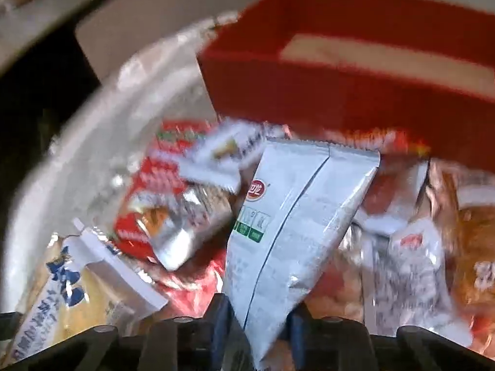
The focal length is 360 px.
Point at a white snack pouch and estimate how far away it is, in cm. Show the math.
Location: (305, 194)
Edges: (240, 325), (328, 144)
Apparent span = sqrt((328 - 240)^2 + (325 - 144)^2) = 201 px
Actual span ≈ 7.4 cm
Depth = focal length * actual span / apparent span = 360 * 7.4 / 201 = 13.3 cm
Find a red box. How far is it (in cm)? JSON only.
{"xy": [481, 126], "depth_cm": 21.8}
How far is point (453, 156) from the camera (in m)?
0.25
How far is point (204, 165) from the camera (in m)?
0.26
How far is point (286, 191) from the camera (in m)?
0.14
